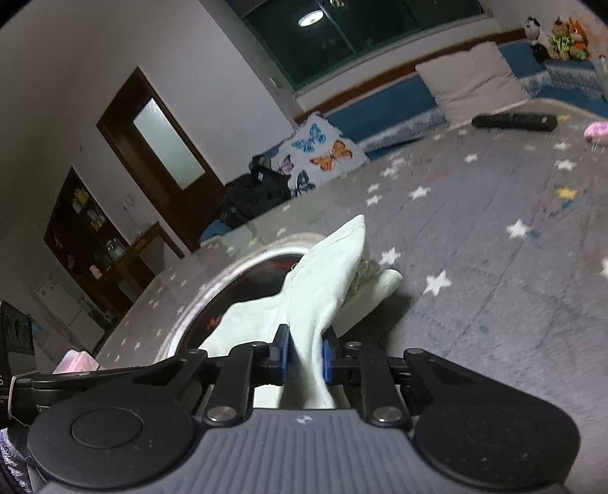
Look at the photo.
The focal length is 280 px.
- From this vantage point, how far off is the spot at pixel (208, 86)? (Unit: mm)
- Somewhere near 1747 millimetres.
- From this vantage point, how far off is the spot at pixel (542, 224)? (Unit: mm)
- Somewhere near 169 millimetres.
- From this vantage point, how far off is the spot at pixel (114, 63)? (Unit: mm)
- Somewhere near 1616 millimetres.
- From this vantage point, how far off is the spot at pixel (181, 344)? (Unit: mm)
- Somewhere near 379 millimetres.
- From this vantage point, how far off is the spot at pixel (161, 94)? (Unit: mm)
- Somewhere near 1814 millimetres.
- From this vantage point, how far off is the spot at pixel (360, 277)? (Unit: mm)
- Somewhere near 185 millimetres.
